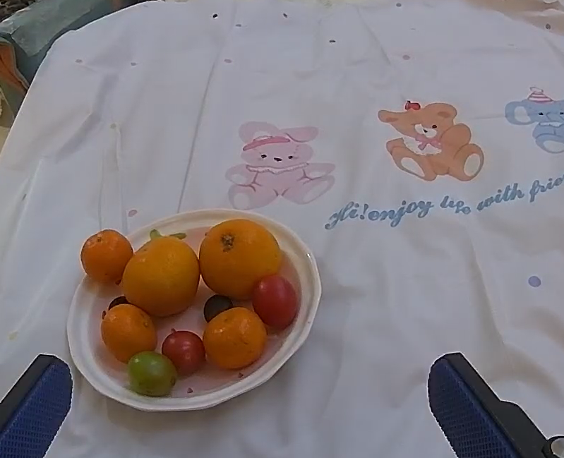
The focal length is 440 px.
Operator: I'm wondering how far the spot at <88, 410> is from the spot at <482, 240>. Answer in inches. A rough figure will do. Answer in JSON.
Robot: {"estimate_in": 13}
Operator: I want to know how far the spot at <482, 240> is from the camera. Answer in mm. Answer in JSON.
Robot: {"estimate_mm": 326}
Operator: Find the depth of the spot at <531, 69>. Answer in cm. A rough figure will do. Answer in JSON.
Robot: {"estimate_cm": 51}
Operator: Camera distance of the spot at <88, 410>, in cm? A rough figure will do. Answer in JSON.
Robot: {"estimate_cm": 27}
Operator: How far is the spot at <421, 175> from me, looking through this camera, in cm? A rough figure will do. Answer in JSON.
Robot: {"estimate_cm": 39}
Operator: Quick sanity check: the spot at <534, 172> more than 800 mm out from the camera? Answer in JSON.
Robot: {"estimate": false}
